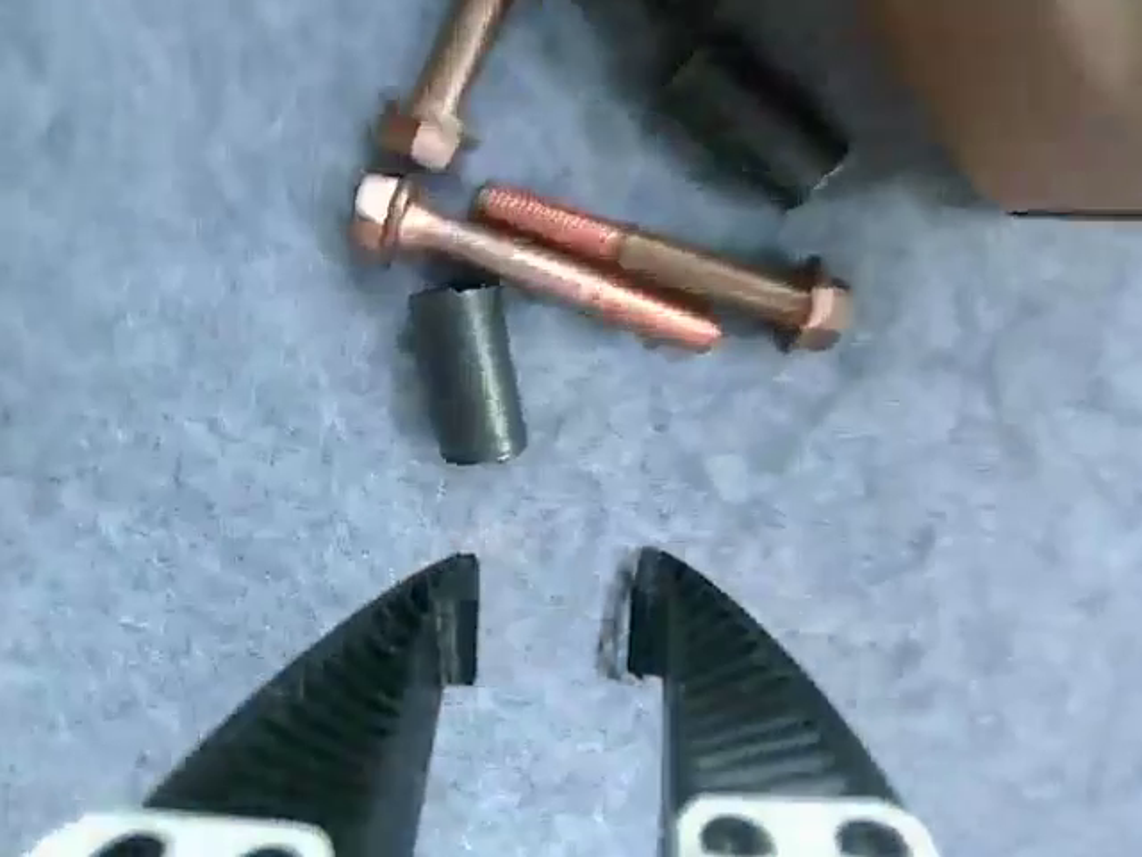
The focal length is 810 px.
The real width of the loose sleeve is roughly 1.8 centimeters.
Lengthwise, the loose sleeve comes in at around 3.9 centimeters.
